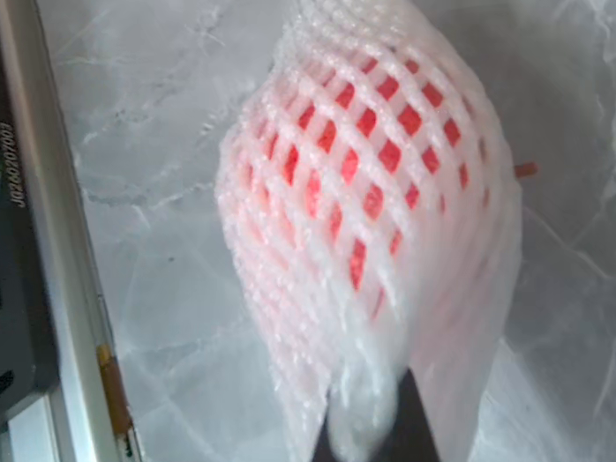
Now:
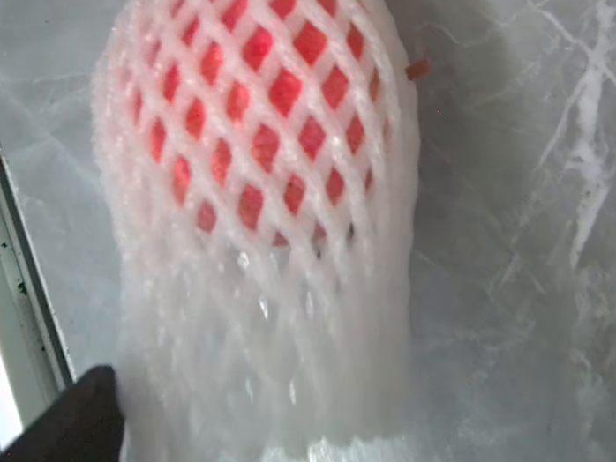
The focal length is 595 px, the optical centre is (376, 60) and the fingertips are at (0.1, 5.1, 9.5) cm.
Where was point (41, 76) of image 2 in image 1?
[161, 344]
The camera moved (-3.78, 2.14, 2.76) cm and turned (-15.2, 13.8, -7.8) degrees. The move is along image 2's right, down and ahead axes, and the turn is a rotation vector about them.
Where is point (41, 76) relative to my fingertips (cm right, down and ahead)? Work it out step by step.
Same point in image 1: (161, 344)
Lens distortion: small, but non-square pixels can throw off triangulation
Depth by eye ≈ 18.9 cm
Right of the camera = (x − centre x) × depth / focal length = (41 − 376) × 18.9 / 595 = -10.6 cm
Down from the camera = (y − centre y) × depth / focal length = (76 − 60) × 18.9 / 595 = 0.5 cm
Offset = (right, down, depth) − fingertips = (-10.6, 0.5, 18.9) − (0.1, 5.1, 9.5) = (-10.7, -4.6, 9.4) cm
Between the fingers? no
